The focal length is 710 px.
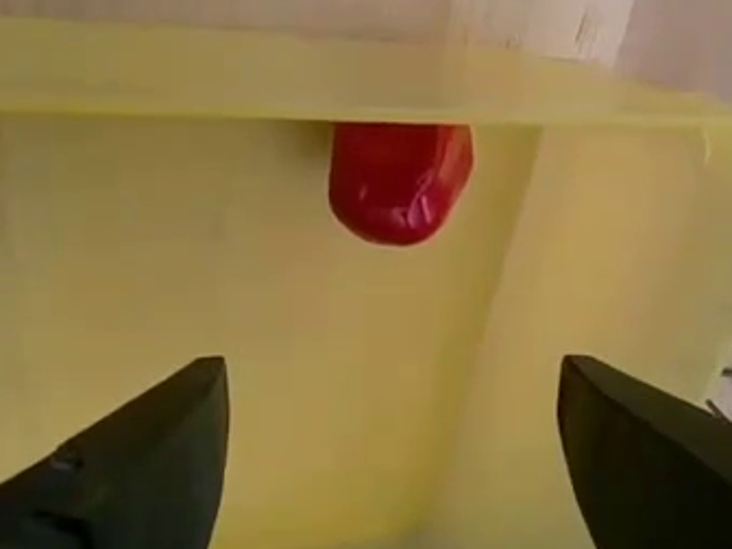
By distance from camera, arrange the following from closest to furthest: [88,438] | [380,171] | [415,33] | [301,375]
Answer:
[88,438] → [380,171] → [415,33] → [301,375]

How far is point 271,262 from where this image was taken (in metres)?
0.180

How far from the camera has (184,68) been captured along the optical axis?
113 mm

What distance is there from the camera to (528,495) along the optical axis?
0.210 metres

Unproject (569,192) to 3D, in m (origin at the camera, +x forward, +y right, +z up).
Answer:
(0.186, 0.053, 0.021)

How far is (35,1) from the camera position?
13.4 centimetres

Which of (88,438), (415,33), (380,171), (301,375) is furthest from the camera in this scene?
(301,375)

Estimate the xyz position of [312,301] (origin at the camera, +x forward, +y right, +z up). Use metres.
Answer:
(0.191, -0.015, -0.007)

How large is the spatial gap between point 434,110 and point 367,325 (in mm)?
109

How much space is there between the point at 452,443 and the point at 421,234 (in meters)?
0.112

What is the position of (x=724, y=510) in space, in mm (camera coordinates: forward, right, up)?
(70, 34, -23)

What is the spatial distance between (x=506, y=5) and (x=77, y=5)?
9.5 cm

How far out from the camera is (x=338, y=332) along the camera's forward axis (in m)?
0.199

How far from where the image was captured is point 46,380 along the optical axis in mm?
176

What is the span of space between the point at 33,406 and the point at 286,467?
3.07 inches

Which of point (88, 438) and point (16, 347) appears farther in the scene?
point (16, 347)

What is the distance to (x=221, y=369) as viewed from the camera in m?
0.102

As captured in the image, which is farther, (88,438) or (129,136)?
(129,136)

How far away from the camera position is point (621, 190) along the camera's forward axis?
0.167 metres

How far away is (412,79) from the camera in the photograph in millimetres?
120

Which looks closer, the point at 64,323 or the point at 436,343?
the point at 64,323

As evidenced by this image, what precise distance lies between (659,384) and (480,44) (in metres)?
0.089
